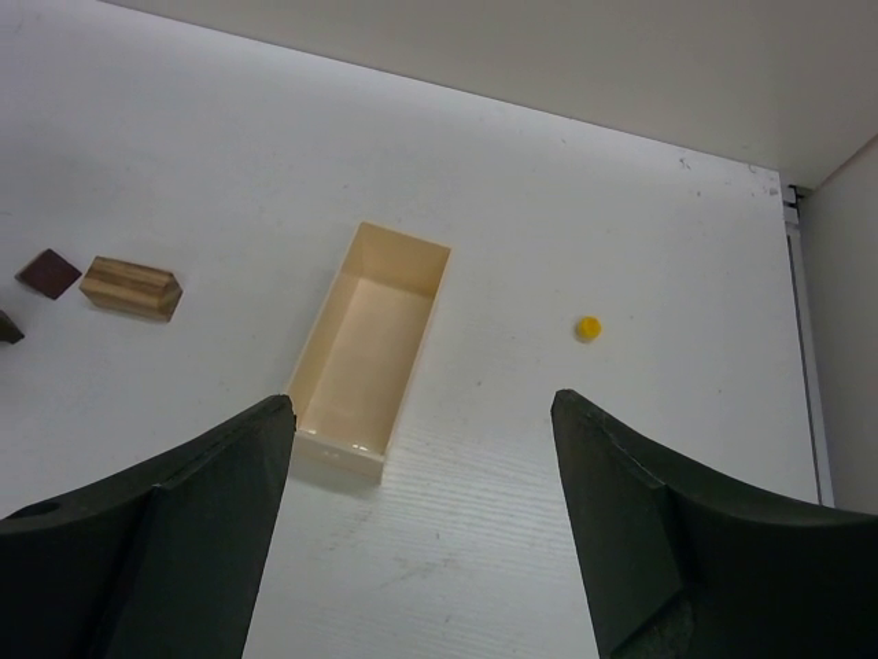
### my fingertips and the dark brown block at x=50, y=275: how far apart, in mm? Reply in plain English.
Straight-line range from the fingertips to the dark brown block at x=50, y=275: 404 mm.

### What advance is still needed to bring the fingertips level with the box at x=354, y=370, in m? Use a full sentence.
The remaining forward travel before the fingers are even with the box at x=354, y=370 is 0.168 m.

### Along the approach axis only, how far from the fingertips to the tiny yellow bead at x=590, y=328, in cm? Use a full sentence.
In the gripper's forward direction, the gap from the tips to the tiny yellow bead at x=590, y=328 measures 21.4 cm.

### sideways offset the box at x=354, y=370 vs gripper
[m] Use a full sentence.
The left-right offset of the box at x=354, y=370 with respect to the end effector is 0.061 m to the left.

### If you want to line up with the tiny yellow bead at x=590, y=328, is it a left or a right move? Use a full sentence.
The lateral correction needed for the tiny yellow bead at x=590, y=328 is to the right.

